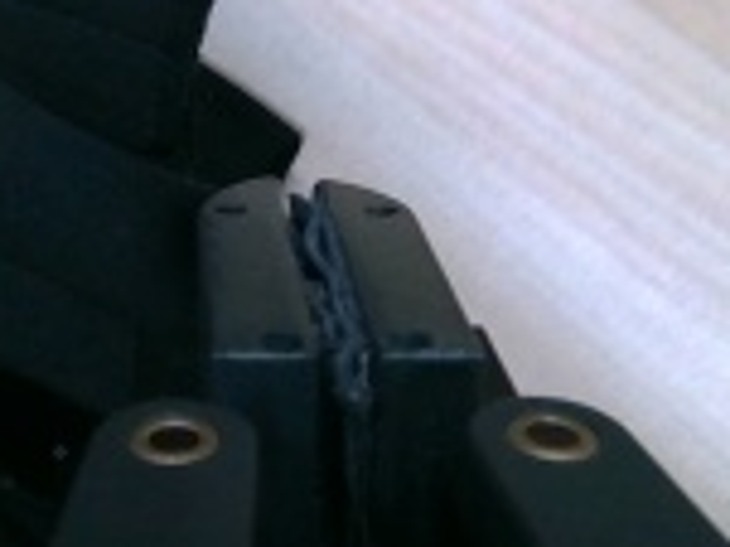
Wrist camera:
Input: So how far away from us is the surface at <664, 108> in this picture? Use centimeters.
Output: around 20.9 cm
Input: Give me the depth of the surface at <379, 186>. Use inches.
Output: around 7.8 in
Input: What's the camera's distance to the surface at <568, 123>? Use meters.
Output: around 0.206 m
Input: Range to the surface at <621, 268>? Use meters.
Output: around 0.200 m
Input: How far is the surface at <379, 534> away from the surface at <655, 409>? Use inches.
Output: around 4.8 in
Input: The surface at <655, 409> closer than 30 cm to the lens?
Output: yes
